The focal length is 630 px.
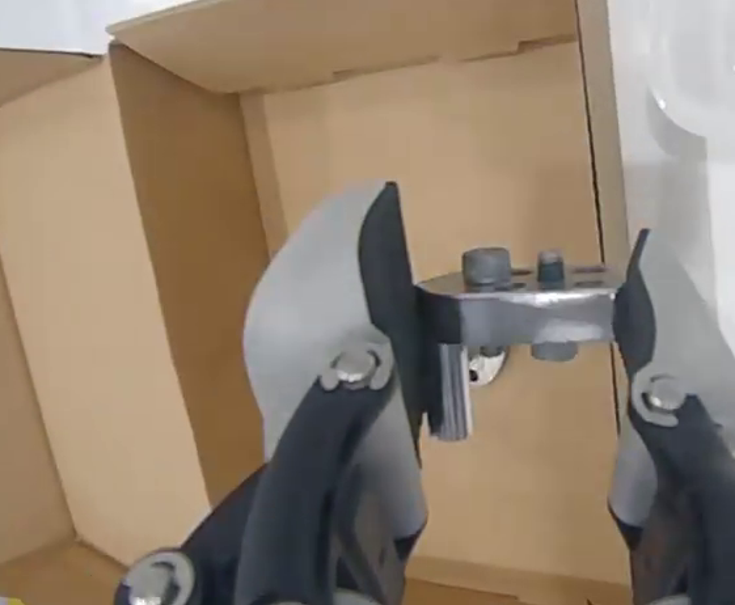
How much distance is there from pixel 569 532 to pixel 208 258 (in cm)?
22.8

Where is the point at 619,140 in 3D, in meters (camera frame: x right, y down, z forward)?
(0.098, -0.063, 0.231)

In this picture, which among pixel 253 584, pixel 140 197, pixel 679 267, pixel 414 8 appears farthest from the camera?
pixel 140 197

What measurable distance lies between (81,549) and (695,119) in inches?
17.36

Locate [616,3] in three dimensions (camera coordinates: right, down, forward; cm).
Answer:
(9.8, -12.0, 22.8)

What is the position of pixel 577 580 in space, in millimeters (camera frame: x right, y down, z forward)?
(105, 141, 313)

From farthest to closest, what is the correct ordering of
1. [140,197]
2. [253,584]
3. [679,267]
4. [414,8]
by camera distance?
[140,197], [414,8], [679,267], [253,584]

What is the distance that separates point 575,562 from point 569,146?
8.15 inches

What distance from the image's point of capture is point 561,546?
31.4 cm

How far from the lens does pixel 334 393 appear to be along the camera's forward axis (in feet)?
0.315

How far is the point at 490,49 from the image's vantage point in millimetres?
257

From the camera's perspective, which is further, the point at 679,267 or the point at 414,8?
the point at 414,8

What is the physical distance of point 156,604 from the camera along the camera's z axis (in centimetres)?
8.0

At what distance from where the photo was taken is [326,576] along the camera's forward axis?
74 mm

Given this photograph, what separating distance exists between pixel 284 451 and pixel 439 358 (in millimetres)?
51

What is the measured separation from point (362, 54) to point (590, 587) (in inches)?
10.89

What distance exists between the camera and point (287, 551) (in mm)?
76

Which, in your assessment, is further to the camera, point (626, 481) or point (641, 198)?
point (641, 198)

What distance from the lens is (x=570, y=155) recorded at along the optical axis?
0.831ft

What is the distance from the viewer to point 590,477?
29.4cm

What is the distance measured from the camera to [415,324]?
130mm

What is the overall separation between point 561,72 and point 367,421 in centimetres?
20.7
